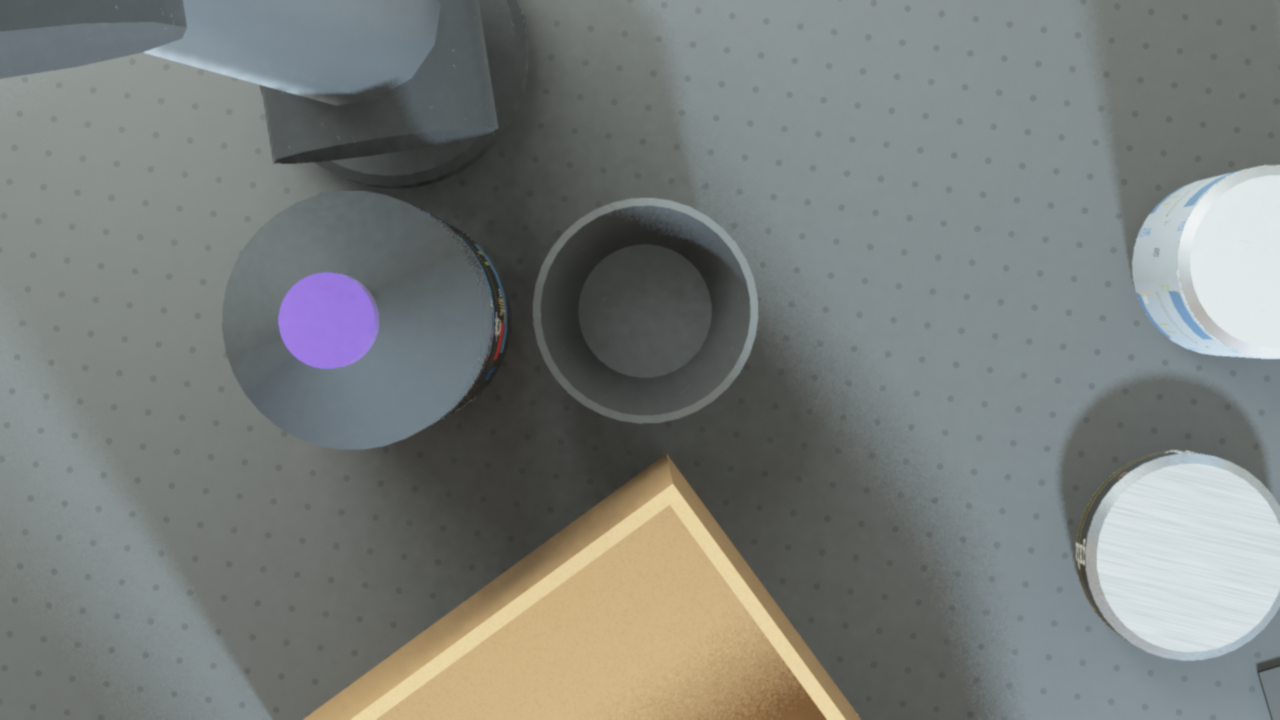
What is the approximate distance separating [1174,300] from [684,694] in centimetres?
26.4

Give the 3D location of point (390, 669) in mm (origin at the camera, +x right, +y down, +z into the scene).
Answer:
(-96, 119, 1114)

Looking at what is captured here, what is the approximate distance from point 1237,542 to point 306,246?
437 millimetres

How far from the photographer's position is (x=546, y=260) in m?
1.127

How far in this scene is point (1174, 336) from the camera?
1.187 meters

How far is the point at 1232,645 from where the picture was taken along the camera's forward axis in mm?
1179

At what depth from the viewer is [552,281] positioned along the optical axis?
1.141 metres

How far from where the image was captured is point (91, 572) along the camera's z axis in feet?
3.975

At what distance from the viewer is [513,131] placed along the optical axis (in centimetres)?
120.9

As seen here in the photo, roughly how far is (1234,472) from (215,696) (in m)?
0.433

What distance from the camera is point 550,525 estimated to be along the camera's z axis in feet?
3.975

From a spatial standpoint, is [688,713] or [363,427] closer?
[363,427]

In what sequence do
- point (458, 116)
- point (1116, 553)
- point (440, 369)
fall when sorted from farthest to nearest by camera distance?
point (1116, 553)
point (458, 116)
point (440, 369)

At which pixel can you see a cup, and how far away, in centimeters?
[645,310], 120.6 centimeters

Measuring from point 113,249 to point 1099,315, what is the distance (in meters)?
0.414

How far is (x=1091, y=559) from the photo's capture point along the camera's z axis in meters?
1.179

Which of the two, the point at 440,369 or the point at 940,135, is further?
the point at 940,135

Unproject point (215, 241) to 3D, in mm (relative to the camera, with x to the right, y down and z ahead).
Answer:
(-178, -50, 1210)
